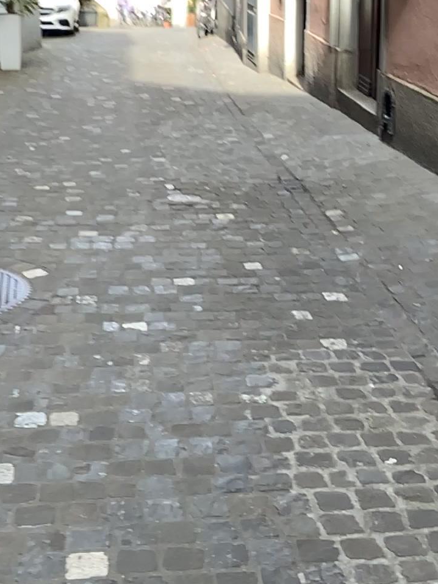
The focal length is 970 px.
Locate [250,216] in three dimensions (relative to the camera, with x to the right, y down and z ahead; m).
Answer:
(0.16, -0.38, 4.90)

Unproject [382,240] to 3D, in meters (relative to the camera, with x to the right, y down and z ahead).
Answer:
(0.76, -0.24, 4.53)

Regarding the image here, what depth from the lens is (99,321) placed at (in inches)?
144

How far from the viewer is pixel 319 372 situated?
3294 mm

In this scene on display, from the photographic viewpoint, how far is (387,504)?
257 centimetres

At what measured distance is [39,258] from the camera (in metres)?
4.29

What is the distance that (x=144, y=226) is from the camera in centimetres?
474

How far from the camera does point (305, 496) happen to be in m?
2.61

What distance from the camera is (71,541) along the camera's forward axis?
2.39 m

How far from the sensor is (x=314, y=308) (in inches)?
150

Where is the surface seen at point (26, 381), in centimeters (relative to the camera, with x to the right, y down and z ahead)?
(-61, 28, 317)

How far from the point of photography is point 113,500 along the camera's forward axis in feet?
8.38
